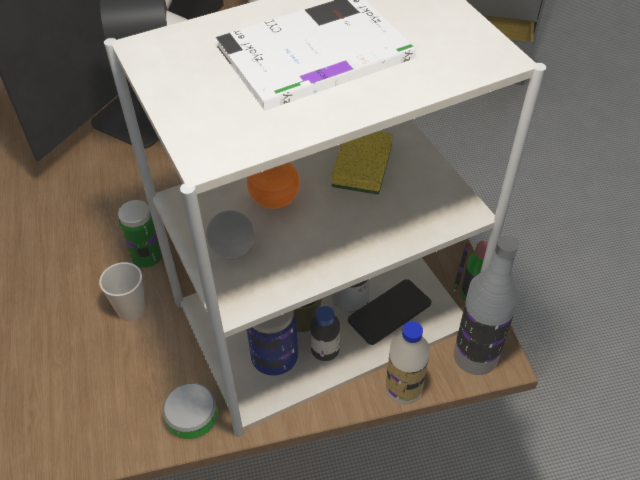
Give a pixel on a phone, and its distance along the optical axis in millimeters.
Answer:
(389,311), 1308 millimeters

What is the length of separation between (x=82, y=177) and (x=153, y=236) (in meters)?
0.310

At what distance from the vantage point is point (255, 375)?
1.238 m

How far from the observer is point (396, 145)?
1194mm

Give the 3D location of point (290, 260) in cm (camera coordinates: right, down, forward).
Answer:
(-4.1, 2.9, 104.4)

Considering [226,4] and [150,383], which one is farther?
[226,4]

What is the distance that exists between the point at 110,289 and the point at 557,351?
133.7 cm

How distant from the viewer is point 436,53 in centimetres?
89.7

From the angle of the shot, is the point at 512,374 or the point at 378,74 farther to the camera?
the point at 512,374

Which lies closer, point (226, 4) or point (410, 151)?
point (410, 151)

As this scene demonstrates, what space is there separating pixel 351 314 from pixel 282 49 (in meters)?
0.564

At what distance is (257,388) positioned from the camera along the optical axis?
4.009 feet

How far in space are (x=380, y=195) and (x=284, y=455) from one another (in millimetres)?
1028

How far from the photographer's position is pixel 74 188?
1538 mm

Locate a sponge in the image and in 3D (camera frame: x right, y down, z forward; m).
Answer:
(362,163), at (0.065, -0.116, 1.131)

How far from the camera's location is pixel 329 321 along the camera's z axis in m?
1.182

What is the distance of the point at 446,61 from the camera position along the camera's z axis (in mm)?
887

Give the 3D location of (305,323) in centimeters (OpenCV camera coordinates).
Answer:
(-2.5, 14.2, 126.4)

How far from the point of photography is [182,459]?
3.799 feet
